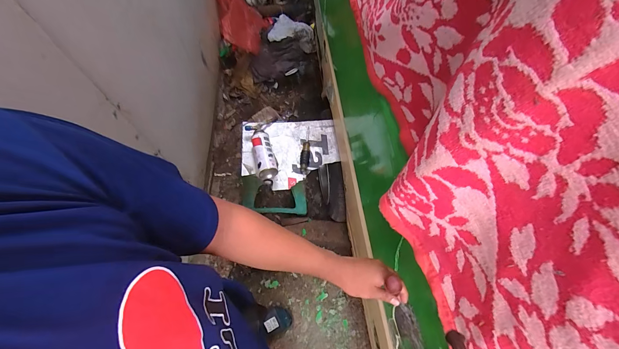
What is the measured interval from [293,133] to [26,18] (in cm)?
73.9

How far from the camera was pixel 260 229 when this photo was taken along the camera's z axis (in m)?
0.42

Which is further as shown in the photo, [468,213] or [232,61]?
[232,61]

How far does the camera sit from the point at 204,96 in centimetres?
147.2

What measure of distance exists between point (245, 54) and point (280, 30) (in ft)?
0.84

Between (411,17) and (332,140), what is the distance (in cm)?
67.9

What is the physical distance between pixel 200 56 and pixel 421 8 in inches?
50.51

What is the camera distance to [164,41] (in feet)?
3.33

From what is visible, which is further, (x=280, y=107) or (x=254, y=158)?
(x=280, y=107)

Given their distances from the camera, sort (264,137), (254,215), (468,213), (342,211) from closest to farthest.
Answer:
(468,213)
(254,215)
(264,137)
(342,211)

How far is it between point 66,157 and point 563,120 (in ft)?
1.28

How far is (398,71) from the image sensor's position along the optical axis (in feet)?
1.53

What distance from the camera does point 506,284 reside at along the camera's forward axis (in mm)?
303

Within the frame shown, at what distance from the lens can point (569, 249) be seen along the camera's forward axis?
0.24 meters

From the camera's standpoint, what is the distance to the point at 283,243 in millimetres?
443

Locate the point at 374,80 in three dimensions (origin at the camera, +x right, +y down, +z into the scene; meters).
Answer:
(0.125, -0.181, 0.535)

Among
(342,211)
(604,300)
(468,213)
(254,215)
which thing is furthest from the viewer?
(342,211)

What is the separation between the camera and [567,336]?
24.6 centimetres

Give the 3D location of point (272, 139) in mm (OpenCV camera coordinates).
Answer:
(-140, -132, 1055)

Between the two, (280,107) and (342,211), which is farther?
(280,107)

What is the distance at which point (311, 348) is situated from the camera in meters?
1.20

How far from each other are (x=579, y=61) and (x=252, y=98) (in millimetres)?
1555

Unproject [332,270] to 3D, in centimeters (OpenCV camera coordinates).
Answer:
(3.9, 16.4, 47.5)
